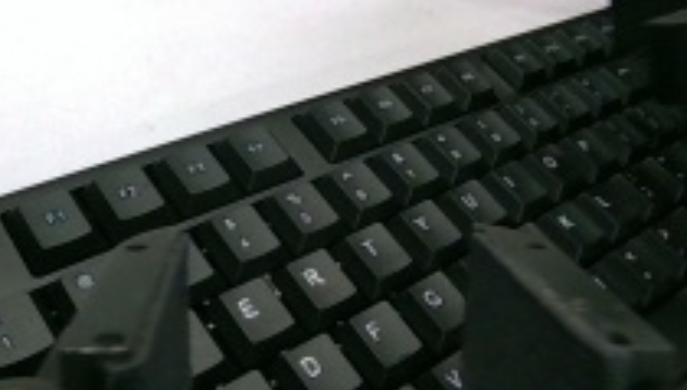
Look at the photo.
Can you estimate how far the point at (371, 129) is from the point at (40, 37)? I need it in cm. 11.3 centimetres.
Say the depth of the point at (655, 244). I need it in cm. 21.4 centimetres.
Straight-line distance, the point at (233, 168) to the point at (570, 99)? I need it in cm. 12.5 centimetres.
